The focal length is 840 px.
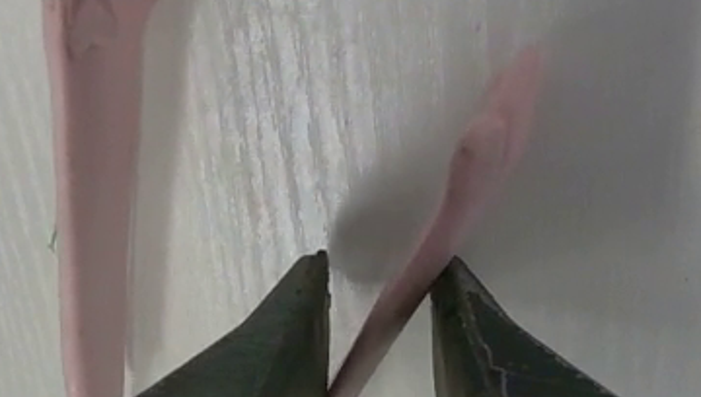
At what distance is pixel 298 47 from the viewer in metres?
0.143

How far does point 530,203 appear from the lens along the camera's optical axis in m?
0.143

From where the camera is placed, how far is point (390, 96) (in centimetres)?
14.2

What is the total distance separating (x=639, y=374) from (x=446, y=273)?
0.152 ft

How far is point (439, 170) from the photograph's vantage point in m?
0.145

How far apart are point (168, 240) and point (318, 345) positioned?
5.4 cm

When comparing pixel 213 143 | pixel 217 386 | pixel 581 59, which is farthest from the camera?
pixel 213 143

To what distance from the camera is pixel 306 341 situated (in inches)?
4.26

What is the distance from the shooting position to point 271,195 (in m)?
0.155

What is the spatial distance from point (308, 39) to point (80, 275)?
66 millimetres

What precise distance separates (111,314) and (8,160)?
0.036 m

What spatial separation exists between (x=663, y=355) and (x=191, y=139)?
0.305 ft

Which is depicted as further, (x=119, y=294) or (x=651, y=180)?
(x=119, y=294)

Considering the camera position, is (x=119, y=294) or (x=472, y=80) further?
(x=119, y=294)

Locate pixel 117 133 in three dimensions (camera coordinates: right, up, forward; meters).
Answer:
(-0.042, 0.012, 0.155)

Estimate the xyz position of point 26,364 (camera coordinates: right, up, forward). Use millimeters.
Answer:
(-71, -36, 188)

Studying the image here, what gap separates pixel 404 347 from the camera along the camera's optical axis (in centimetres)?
16.2

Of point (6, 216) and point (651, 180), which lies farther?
point (6, 216)

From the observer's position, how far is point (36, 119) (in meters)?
0.163

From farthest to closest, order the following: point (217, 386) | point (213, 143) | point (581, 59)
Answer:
1. point (213, 143)
2. point (581, 59)
3. point (217, 386)

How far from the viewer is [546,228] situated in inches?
5.65

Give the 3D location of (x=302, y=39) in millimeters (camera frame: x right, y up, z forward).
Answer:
(-8, 27, 143)
